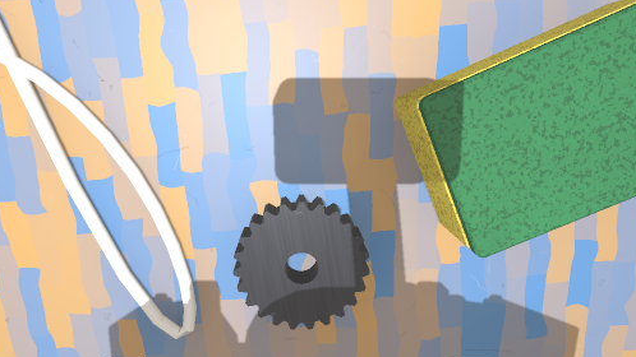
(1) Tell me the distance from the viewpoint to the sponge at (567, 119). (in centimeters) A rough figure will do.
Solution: 14 cm
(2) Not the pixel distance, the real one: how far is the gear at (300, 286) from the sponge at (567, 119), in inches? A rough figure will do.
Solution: 4 in
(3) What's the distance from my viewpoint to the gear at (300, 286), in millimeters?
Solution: 169 mm
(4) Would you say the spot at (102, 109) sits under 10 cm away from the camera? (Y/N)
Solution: N
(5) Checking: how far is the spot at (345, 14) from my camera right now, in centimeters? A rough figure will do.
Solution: 16 cm
